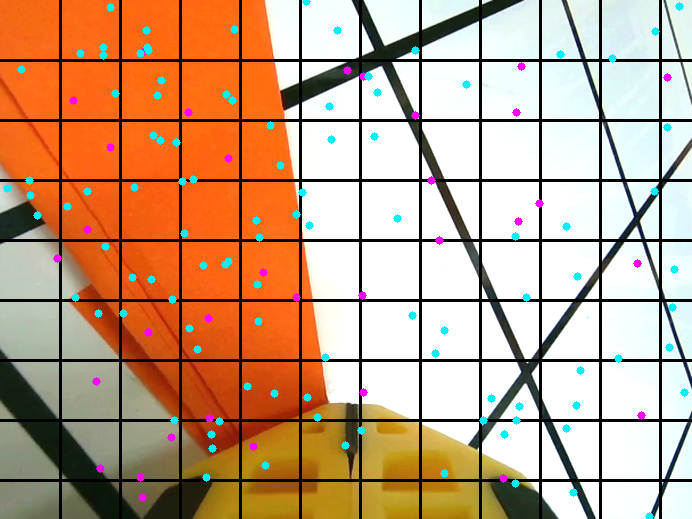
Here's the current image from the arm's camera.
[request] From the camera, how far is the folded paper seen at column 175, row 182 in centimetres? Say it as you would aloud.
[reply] eight centimetres
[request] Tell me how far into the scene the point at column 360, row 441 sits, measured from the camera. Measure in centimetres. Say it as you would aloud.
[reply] seven centimetres
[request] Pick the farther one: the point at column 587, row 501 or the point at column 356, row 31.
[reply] the point at column 587, row 501
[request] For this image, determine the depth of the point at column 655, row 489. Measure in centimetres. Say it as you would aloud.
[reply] eighteen centimetres
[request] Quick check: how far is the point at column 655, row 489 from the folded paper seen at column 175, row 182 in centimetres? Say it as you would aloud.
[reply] twenty-two centimetres
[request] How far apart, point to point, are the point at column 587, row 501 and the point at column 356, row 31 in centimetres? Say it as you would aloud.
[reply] seventeen centimetres
